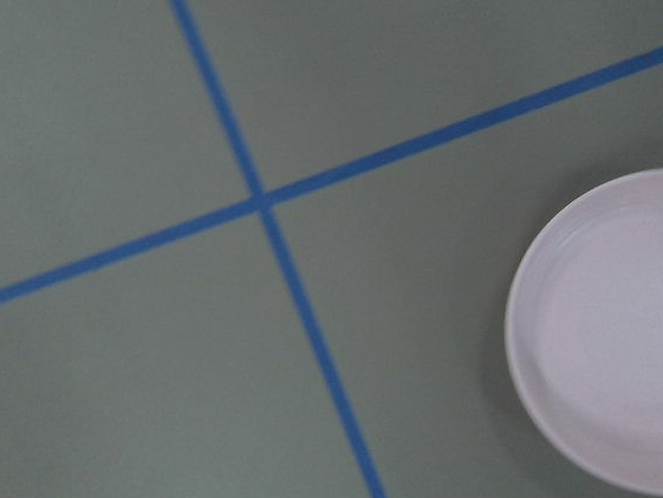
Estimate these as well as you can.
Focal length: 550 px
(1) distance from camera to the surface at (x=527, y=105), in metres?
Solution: Approximately 0.346 m.
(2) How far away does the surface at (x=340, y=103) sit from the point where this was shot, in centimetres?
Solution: Close to 35.8 cm.
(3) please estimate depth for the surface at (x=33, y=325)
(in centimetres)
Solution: Maybe 38.1 cm.
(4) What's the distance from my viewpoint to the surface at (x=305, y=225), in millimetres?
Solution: The depth is 362 mm.
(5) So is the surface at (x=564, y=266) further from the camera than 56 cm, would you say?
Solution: No
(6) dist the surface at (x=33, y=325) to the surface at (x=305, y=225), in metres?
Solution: I'd say 0.200 m.
